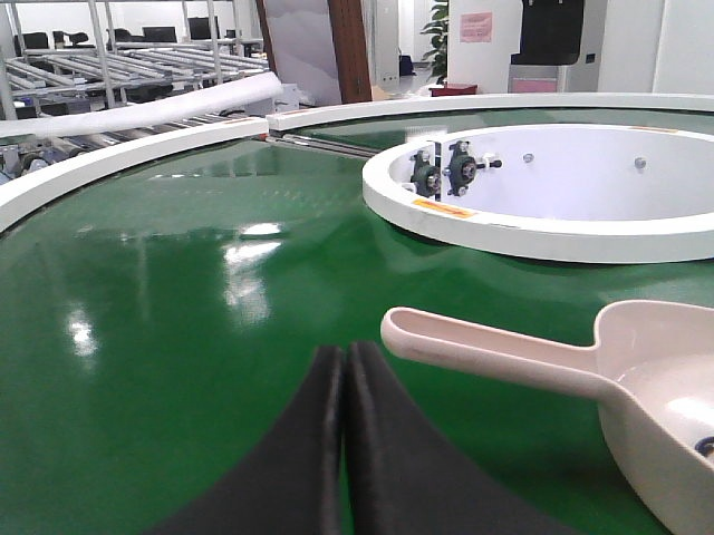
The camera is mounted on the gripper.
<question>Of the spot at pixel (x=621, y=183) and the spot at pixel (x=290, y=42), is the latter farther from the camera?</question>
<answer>yes</answer>
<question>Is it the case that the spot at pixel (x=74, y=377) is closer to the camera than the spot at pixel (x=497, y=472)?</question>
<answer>no</answer>
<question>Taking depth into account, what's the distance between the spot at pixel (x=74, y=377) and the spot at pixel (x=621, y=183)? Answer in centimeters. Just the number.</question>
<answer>97.4</answer>
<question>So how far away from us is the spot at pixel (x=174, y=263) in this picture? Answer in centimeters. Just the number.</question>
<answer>61.9</answer>
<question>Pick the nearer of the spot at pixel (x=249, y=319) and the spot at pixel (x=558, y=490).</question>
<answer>spot at pixel (x=558, y=490)</answer>
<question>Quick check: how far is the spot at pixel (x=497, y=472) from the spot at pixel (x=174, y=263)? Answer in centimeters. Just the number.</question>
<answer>42.5</answer>
